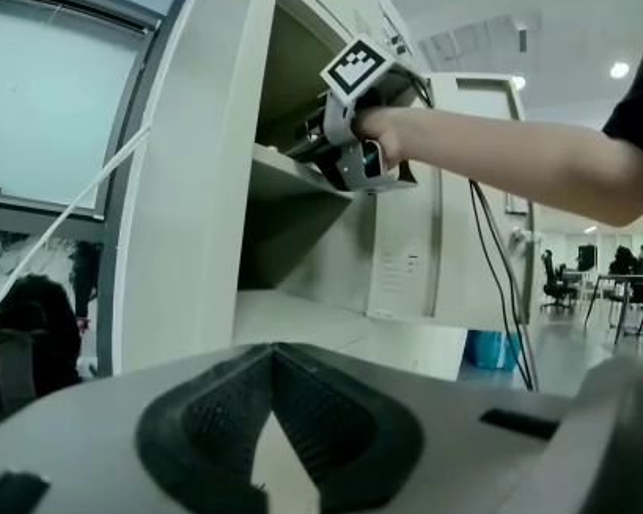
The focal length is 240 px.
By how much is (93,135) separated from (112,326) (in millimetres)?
652

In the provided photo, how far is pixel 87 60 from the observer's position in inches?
15.65

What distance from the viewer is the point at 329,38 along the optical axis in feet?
0.917

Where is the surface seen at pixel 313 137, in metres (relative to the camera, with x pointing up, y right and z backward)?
(0.141, -0.005, -0.262)

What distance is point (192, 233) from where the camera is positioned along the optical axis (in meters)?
0.172

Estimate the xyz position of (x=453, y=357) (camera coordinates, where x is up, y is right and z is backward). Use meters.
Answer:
(-0.523, 0.695, -1.176)

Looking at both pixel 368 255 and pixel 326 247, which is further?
pixel 326 247

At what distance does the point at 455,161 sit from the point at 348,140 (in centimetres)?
11.0

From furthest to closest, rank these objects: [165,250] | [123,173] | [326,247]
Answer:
[123,173] > [326,247] > [165,250]

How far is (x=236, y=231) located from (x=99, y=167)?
0.788 meters

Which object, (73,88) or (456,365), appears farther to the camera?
(456,365)

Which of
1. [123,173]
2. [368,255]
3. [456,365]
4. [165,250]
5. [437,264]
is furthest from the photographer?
[456,365]

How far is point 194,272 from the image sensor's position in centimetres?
16.4

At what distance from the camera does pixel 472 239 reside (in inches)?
13.54

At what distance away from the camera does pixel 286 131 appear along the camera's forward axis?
54.1cm

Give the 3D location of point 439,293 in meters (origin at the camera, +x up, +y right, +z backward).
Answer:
(-0.055, 0.174, -0.348)

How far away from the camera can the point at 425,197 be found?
0.362 m

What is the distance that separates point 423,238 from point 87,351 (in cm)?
103.8

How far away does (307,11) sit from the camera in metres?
0.229

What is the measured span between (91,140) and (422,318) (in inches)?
39.95

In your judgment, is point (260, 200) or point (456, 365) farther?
point (456, 365)

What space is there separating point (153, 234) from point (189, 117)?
0.519 feet

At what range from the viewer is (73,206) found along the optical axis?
30.1 centimetres
